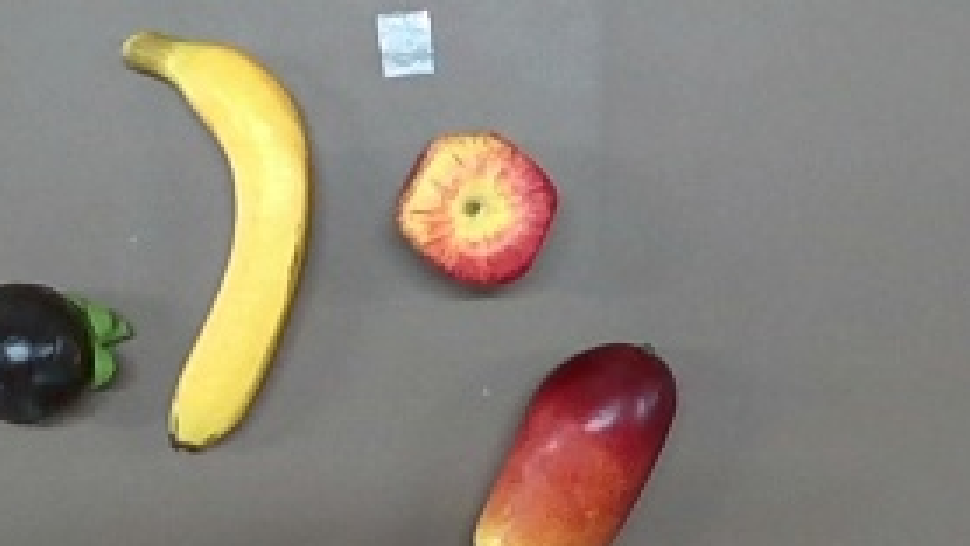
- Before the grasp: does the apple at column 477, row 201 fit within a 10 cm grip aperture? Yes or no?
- Yes.
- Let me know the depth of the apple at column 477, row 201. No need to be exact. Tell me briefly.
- Roughly 58 cm.
